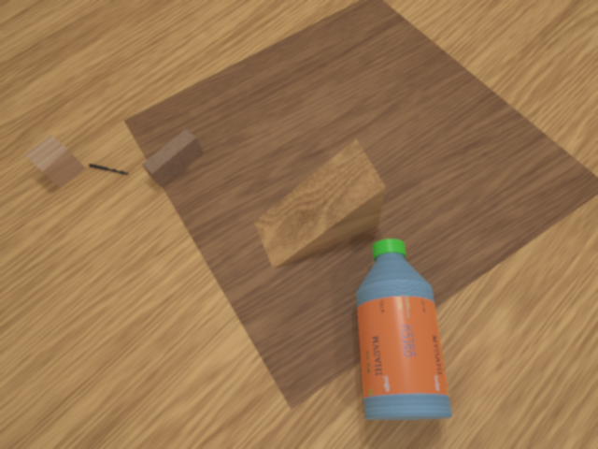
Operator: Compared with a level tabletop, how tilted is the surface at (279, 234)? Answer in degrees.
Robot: About 33°
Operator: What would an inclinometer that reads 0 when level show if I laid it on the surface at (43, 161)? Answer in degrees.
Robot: About 0°
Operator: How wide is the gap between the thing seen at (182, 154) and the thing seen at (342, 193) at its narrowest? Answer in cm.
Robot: About 11 centimeters
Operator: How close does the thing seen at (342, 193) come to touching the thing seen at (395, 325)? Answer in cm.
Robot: About 3 centimeters
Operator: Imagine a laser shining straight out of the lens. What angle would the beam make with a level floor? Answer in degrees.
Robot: About 63°
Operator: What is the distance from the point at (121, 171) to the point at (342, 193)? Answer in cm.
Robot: About 27 centimeters
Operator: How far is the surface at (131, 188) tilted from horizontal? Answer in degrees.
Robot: About 0°
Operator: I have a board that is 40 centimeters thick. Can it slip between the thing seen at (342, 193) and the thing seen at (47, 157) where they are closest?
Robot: No
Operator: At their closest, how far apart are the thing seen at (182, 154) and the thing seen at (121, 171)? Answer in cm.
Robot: About 3 centimeters
